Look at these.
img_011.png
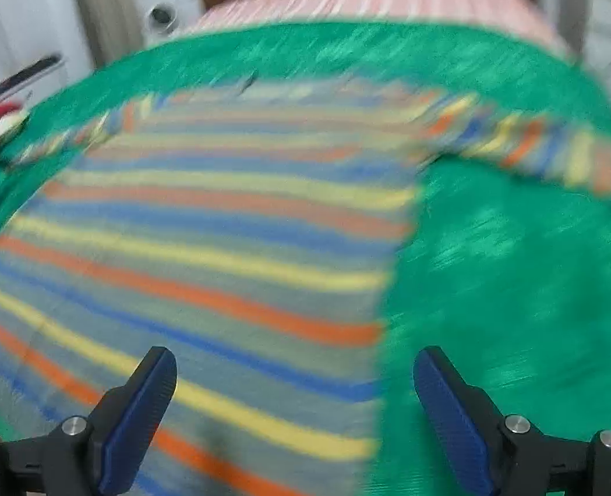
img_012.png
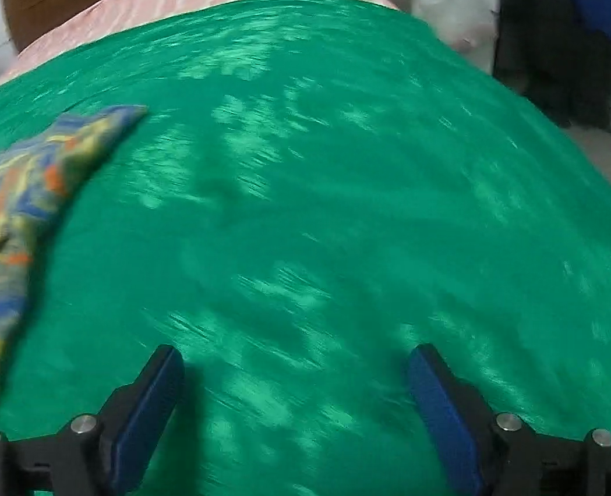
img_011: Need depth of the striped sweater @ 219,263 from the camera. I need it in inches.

8.5 in

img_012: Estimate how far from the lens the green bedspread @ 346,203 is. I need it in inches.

7.3 in

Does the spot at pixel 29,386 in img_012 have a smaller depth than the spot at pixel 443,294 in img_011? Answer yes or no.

yes

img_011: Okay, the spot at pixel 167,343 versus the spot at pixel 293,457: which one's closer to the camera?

the spot at pixel 293,457

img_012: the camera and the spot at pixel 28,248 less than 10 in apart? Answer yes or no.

yes

